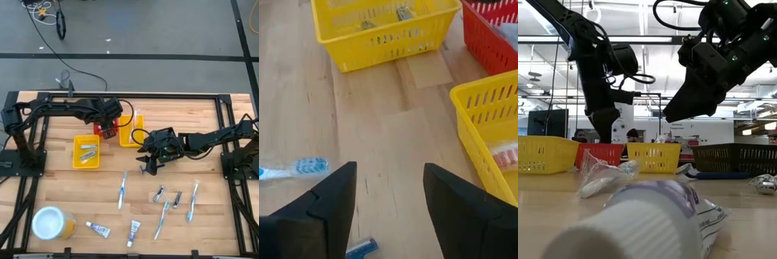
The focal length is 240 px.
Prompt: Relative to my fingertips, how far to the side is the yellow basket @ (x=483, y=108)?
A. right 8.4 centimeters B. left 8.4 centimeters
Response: A

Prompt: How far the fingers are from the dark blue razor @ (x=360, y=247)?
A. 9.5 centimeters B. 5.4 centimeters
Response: A

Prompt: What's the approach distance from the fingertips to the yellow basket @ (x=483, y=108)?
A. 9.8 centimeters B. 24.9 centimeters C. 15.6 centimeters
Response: A

